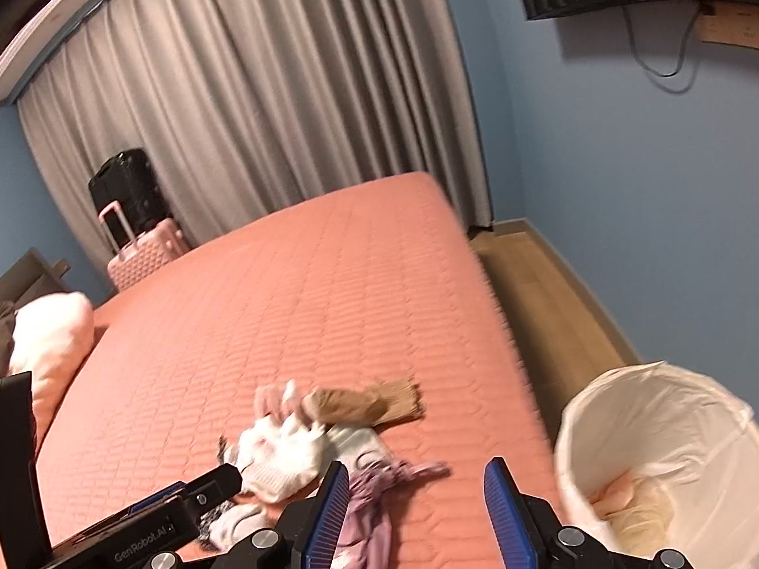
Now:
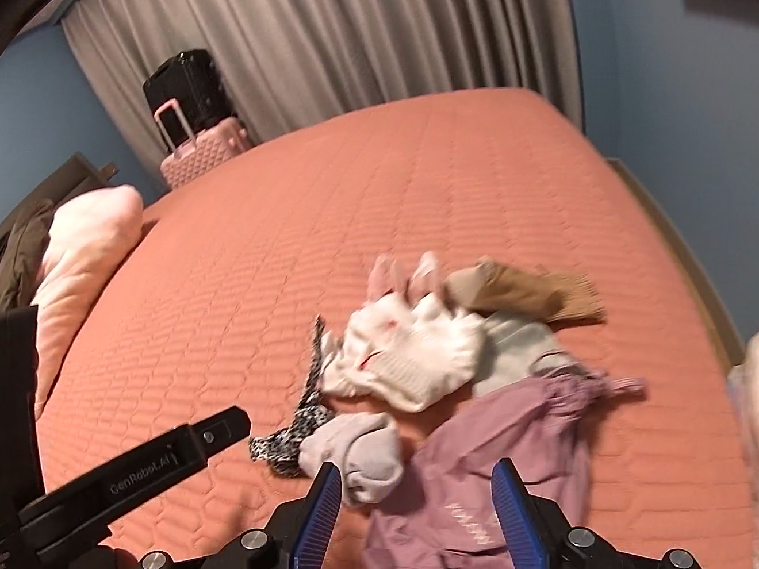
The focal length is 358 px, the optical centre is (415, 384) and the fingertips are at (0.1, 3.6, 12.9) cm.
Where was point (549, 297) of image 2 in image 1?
[369, 408]
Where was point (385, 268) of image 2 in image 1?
[264, 395]
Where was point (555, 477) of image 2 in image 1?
[360, 541]
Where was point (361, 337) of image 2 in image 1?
[247, 452]
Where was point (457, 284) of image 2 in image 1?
[307, 405]
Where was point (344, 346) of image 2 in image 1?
[238, 458]
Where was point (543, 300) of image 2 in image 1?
[363, 412]
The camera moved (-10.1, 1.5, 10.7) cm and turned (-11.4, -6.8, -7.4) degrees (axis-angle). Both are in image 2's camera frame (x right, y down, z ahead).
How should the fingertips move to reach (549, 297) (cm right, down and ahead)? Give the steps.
In image 1: (369, 408)
Lens distortion: too large to triangulate
Depth by eye ~ 24.5 cm
Right of the camera ~ 10.0 cm
Down from the camera ~ -6.4 cm
From the fingertips = (right, down, depth) - fingertips = (10.0, -6.4, 24.5) - (0.1, 3.6, 12.9) = (9.9, -10.0, 11.6) cm
Between the fingers? no
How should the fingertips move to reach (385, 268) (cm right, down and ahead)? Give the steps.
In image 1: (264, 395)
Lens distortion: too large to triangulate
Depth by eye ~ 30.0 cm
Right of the camera ~ -2.6 cm
Down from the camera ~ -10.1 cm
From the fingertips = (right, down, depth) - fingertips = (-2.6, -10.1, 30.0) - (0.1, 3.6, 12.9) = (-2.7, -13.7, 17.1) cm
Between the fingers? no
